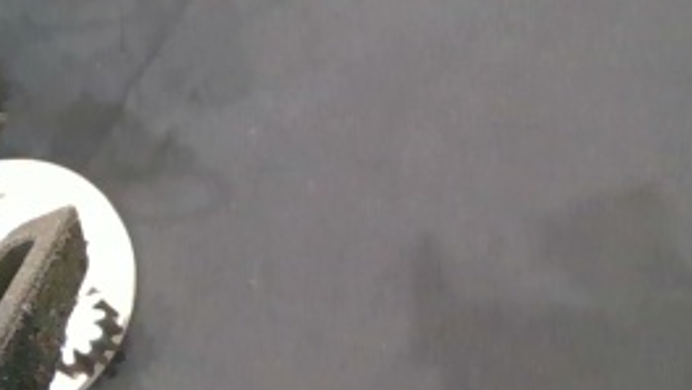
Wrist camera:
Prompt: Compute the depth of the spot at pixel (176, 265) in camera coordinates. (in inches)
Response: 16.1 inches.

Prompt: How do the spot at pixel (252, 64) and the spot at pixel (591, 354) compare, which is closer to the camera?
Response: The spot at pixel (591, 354).

Prompt: Using depth, how far is the spot at pixel (441, 252) from the spot at pixel (176, 265)? (in inches)
Response: 5.0 inches.

Prompt: From the camera, how far is the spot at pixel (192, 289)? (in inches)
Response: 15.9 inches.

